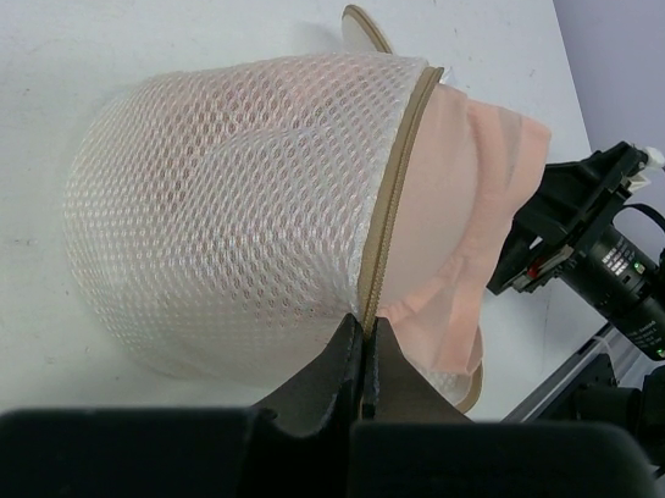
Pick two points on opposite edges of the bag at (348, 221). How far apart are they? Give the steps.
Real size ≈ 20.6 cm
Edge pixels: (66, 190), (502, 239)
Apparent size = √((502 − 66)² + (239 − 190)²) = 439 px
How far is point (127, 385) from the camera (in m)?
0.23
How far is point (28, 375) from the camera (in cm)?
20.8
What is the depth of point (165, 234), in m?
0.18
